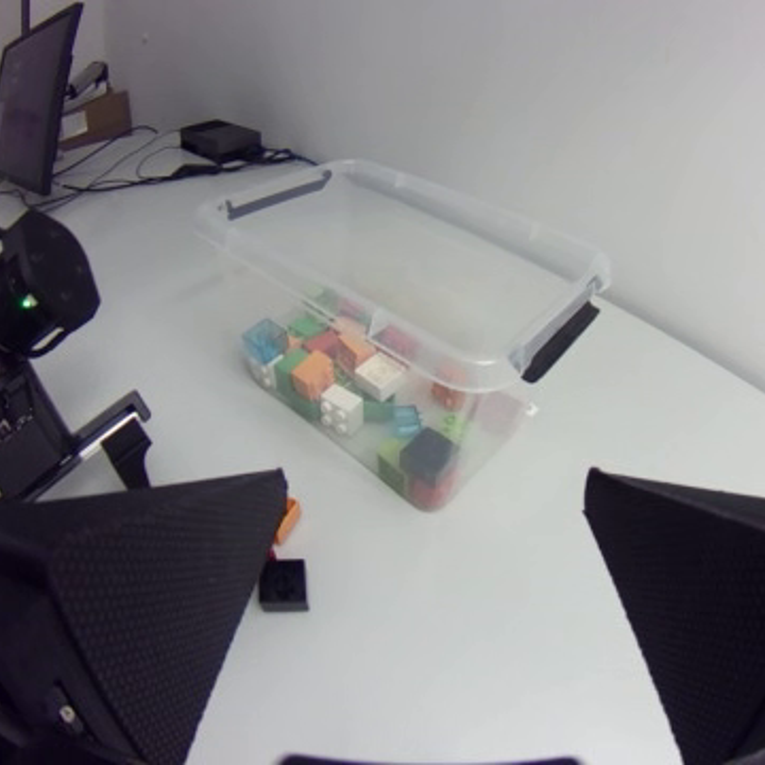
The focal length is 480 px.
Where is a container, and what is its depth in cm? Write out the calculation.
Pixel: (434, 287)
Opposite edges: (291, 408), (456, 194)
Size in pixels = √((456 − 291)² + (408 − 194)²) = 270 px
Physical size ≈ 23.2 cm
Depth = focal length × physical size / size in pixels = 480 × 23.2 / 270 = 41.2 cm
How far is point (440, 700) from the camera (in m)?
0.248
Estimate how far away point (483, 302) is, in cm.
41.9
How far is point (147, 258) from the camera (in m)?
0.602
